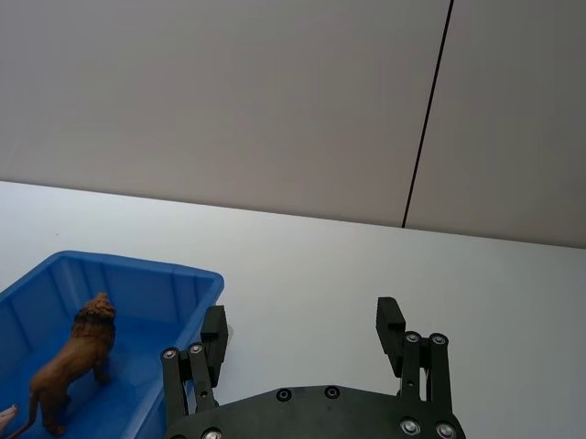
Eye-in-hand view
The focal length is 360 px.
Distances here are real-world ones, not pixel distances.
**Question:** distance between the spot at column 547, row 122 and the spot at column 229, row 392? Tell me briefly.
**Answer:** It comes to 0.505 meters.

**Question:** How far is the spot at column 229, row 392 from me, looking through this camera? Tell me briefly.
**Answer:** Around 0.315 meters.

**Question:** I want to know how far the spot at column 172, row 104 is from the camera. Tell me briefly.
**Answer:** Depth: 0.541 meters.

**Question:** Say the depth of the spot at column 547, row 122. Tell me briefly.
**Answer:** 0.469 meters or so.

**Question:** what is distance of the spot at column 536, row 261 to the camera
Tell me briefly.
**Answer:** That's 0.505 meters.

**Question:** The spot at column 450, row 175 is how far from the spot at column 105, row 388? Tell me briefly.
**Answer:** My estimate is 0.496 meters.

**Question:** Can you tell me whether the spot at column 105, row 388 or the spot at column 320, row 83 is closer to the camera? Tell me briefly.
**Answer:** Closer: the spot at column 105, row 388

**Question:** What is the true 3D distance from the spot at column 172, row 104 to the spot at column 320, row 83? Tell me briefly.
**Answer:** approx 0.225 meters

